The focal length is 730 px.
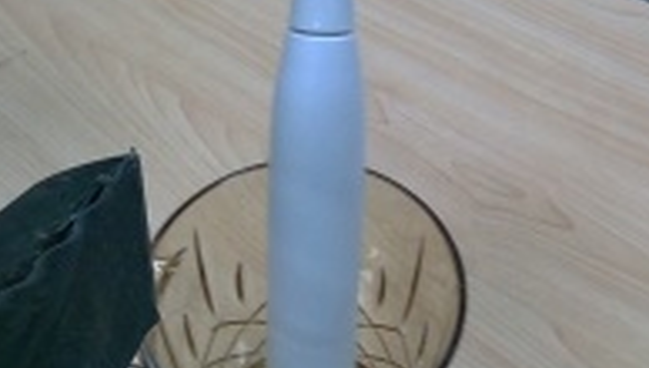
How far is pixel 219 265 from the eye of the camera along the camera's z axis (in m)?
0.206

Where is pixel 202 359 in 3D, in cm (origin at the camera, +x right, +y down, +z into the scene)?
(-3.4, 5.1, 22.0)

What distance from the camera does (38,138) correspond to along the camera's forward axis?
34.1cm

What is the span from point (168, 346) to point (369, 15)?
250mm

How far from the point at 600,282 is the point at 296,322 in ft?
0.521

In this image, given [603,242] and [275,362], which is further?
[603,242]

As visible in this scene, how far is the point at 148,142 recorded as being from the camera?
1.114 ft

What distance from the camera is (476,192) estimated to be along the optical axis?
32.3 cm

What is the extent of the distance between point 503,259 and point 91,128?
7.60 inches

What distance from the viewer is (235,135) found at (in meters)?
0.342

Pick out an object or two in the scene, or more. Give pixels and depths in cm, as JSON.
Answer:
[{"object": "toothbrush", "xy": [316, 118], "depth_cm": 16.7}]

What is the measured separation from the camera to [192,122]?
34.7 centimetres

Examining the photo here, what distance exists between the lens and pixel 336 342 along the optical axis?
192mm

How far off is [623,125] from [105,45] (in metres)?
0.265

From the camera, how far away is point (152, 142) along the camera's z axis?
13.37 inches

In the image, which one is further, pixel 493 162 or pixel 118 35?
pixel 118 35

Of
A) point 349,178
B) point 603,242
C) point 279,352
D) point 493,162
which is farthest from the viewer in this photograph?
point 493,162

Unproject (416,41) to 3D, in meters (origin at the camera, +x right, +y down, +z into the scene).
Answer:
(0.051, -0.077, 0.388)
